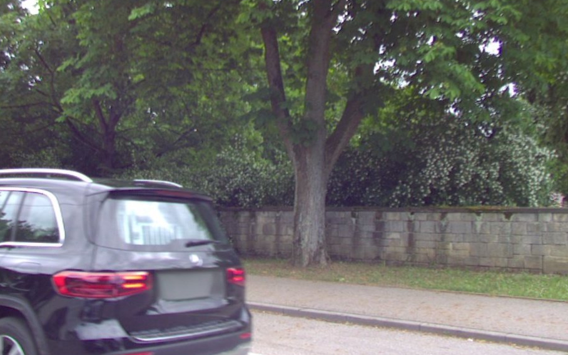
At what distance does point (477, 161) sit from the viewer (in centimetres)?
1457

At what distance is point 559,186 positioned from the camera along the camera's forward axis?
635 inches

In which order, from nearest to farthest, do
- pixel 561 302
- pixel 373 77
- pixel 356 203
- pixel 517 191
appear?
pixel 561 302 < pixel 373 77 < pixel 517 191 < pixel 356 203

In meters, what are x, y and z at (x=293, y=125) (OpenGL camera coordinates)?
(0.16, 1.09, -13.76)

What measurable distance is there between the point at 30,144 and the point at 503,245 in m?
17.8

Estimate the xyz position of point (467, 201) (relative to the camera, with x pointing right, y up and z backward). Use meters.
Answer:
(3.93, -0.53, -14.54)

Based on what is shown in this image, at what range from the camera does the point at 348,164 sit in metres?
17.0

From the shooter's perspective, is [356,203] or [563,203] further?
[356,203]

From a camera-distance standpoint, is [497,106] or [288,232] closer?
[288,232]

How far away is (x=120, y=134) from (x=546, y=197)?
46.8 ft

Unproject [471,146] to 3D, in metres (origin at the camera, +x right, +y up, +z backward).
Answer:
(4.07, 0.66, -14.73)

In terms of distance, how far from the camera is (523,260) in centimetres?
1364

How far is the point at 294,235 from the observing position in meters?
4.07

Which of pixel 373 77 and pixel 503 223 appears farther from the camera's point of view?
pixel 503 223

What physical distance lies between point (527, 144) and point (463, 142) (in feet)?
4.52

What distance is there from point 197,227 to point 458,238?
1195 cm

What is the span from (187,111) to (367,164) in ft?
32.1

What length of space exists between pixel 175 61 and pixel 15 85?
4.31 m

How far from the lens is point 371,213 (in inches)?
597

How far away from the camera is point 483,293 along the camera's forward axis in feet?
35.6

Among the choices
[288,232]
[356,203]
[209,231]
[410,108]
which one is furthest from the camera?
[356,203]

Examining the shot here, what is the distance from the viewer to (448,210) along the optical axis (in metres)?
14.4

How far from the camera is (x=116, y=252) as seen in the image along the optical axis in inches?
177
